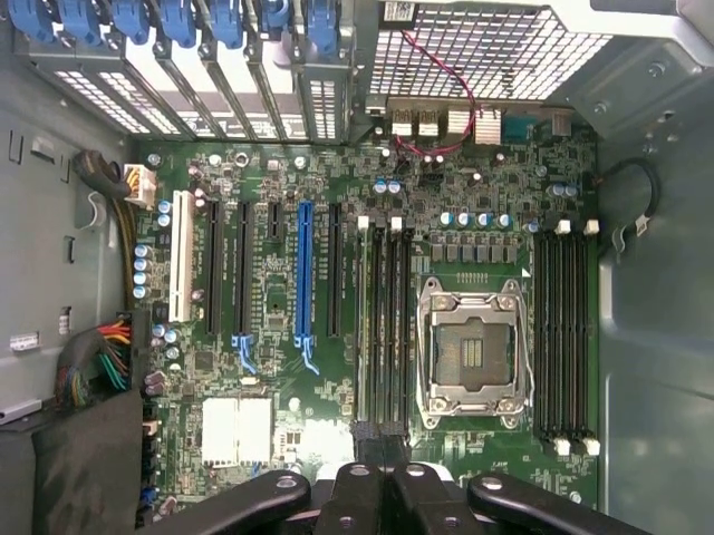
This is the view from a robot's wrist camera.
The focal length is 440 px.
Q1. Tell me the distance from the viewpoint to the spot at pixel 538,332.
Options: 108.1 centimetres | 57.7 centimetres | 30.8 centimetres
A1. 30.8 centimetres

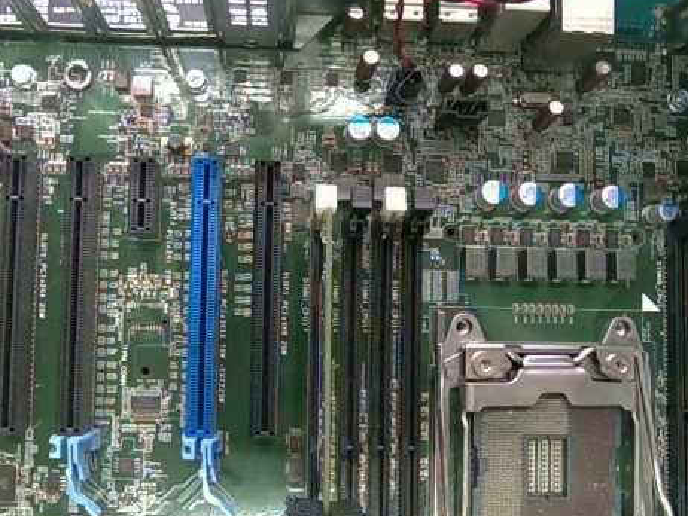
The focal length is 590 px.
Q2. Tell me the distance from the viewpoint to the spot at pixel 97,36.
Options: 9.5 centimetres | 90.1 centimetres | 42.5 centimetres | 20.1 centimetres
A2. 20.1 centimetres

